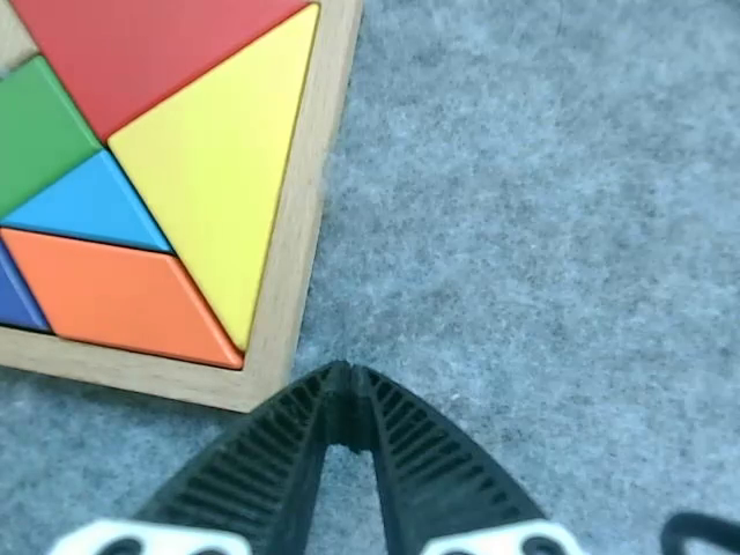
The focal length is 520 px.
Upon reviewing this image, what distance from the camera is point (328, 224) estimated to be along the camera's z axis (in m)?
0.141

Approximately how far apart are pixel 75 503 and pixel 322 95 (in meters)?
0.124

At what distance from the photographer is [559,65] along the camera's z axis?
0.145 m

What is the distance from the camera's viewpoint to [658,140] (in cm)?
14.0

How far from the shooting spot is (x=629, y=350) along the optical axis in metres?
0.134

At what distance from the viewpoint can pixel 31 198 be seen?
137 millimetres

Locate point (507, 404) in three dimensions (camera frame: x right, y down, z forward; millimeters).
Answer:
(32, 32, 134)

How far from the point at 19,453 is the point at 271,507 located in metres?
0.098

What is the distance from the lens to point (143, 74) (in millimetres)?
140

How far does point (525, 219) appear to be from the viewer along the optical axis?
13.9 centimetres

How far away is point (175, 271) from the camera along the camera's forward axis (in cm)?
13.2

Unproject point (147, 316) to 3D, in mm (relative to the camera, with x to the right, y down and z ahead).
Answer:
(-59, 10, 130)

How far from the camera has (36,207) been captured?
0.136m

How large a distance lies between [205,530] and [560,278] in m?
0.102

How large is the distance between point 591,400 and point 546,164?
6.3 centimetres

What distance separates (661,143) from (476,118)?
0.049 m

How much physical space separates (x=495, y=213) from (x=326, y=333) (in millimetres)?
55

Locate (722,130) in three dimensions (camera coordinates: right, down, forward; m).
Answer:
(0.090, -0.039, 0.139)
